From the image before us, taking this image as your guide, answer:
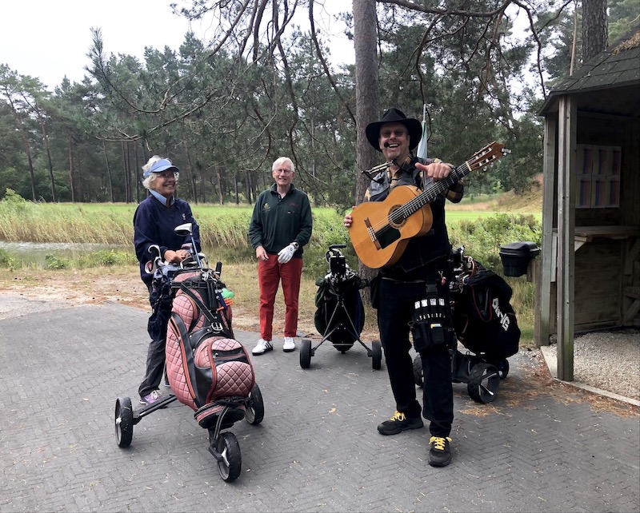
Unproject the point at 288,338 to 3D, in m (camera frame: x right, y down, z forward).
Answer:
(-0.35, 0.91, 5.64)

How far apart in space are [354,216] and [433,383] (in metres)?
1.27

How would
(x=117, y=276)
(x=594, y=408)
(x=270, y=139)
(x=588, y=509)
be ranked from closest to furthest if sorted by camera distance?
(x=588, y=509), (x=594, y=408), (x=270, y=139), (x=117, y=276)

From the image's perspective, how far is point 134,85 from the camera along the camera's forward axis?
24.9ft

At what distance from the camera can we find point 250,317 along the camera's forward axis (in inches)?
303

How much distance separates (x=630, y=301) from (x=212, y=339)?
5.35 metres

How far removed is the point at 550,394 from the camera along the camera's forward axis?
13.9 ft

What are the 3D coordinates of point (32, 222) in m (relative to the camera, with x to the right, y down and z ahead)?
(-10.82, -1.28, 19.16)

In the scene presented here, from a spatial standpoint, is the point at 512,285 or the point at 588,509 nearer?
the point at 588,509

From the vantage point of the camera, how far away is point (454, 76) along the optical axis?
9227 mm

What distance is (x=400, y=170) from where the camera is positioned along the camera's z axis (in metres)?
3.38

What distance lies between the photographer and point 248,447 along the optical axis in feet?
11.2

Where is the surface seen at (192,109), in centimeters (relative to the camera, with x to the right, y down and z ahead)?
(-194, -223, 775)

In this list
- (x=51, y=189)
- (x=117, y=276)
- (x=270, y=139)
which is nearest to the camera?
(x=270, y=139)

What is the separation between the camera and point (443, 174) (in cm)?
289

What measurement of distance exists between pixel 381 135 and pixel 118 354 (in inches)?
154

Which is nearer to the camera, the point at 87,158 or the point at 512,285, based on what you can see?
the point at 512,285

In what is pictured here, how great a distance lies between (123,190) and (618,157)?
5747 centimetres

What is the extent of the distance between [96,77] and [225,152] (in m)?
2.17

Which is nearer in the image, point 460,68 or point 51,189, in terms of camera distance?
point 460,68

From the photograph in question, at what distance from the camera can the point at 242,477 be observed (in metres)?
3.01

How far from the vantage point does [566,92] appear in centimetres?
426

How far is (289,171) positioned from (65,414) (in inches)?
120
